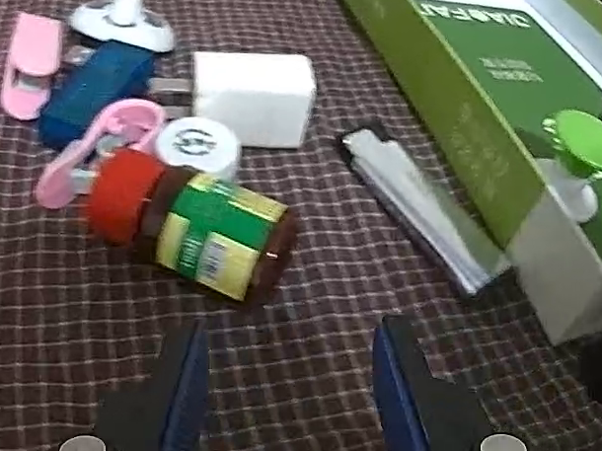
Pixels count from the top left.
**Question:** Trimming the picture strip by strip from its top, does the white round lid survive longer than the red-capped jar?
**Answer:** no

**Question:** Which way should the camera pan to push the red-capped jar further from the centre of the view, right or left?
**Answer:** right

**Question:** When the wrist drifts left in the image from above the white charger, is it going away from or toward the silver lighter?
**Answer:** away from

**Question:** Is it false or true that the white round lid lies on the side of the silver lighter opposite the right?
**Answer:** true

**Question:** Does the green-capped white knob sit sideways between the white charger and the image's right edge?
**Answer:** yes

**Question:** Listing the red-capped jar and the green-capped white knob by position from left to right, someone accidentally reversed the order. Which ended up first, the green-capped white knob or the red-capped jar?
**Answer:** the green-capped white knob

